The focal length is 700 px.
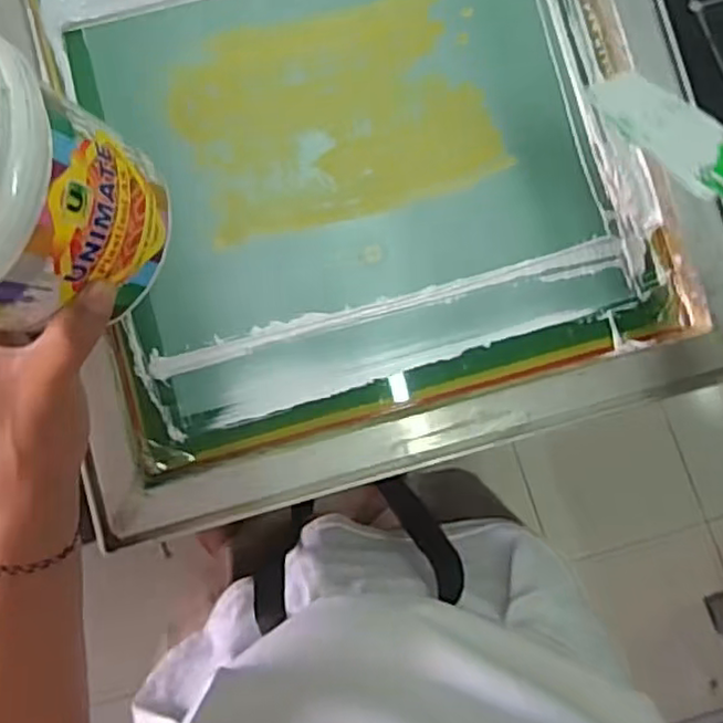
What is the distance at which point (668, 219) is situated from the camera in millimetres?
516

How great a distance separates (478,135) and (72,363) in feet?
1.09

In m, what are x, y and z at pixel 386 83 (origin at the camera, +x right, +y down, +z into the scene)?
(0.016, -0.202, 0.481)

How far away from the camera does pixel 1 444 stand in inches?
12.54

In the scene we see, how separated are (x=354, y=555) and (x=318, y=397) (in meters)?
0.13

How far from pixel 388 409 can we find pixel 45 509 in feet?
0.81

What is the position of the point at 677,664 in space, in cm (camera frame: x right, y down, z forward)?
(50.9, 48.0, 139.5)

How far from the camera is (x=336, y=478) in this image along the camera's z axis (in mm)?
495

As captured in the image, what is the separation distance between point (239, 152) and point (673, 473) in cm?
119.5

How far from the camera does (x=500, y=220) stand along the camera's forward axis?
504 mm

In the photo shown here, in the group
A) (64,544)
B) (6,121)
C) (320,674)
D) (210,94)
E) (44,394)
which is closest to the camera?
(6,121)

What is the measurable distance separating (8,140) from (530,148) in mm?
380

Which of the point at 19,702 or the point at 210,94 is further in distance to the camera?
the point at 210,94

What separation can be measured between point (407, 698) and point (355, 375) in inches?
7.85

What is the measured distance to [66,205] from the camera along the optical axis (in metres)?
0.26

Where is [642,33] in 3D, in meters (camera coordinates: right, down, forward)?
(0.192, -0.231, 0.483)

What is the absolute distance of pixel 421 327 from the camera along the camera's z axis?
1.685 ft

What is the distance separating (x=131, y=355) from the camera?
0.48 meters

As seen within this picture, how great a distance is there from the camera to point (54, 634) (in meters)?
0.36

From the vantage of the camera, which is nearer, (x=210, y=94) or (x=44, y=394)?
(x=44, y=394)

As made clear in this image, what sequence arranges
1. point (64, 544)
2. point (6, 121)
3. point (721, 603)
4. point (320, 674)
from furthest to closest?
point (721, 603)
point (320, 674)
point (64, 544)
point (6, 121)

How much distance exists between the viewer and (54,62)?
441mm

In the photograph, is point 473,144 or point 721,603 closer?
point 473,144
